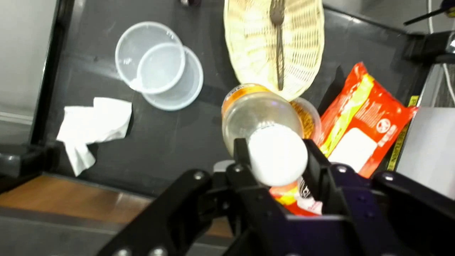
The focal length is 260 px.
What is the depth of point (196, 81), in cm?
48.2
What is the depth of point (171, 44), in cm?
46.6
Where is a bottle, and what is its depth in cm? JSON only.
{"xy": [261, 119], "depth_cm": 18.2}
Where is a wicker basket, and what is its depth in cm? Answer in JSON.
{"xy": [250, 28], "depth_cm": 46.9}
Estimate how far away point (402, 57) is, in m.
0.503
